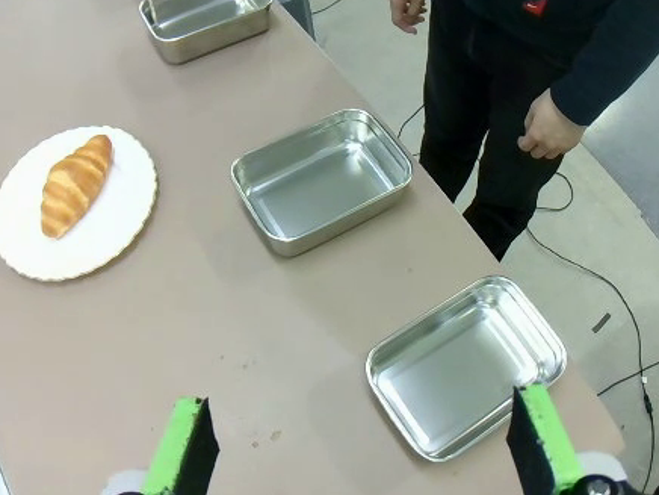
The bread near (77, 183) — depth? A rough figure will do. ~24 inches
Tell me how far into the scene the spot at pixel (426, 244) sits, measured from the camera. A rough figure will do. ~25 inches
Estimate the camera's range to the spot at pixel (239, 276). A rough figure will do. ~24 inches
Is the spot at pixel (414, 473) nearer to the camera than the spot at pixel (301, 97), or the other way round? the spot at pixel (414, 473)
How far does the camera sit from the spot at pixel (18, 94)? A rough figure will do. ~29 inches
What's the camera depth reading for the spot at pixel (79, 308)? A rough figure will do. ~23 inches
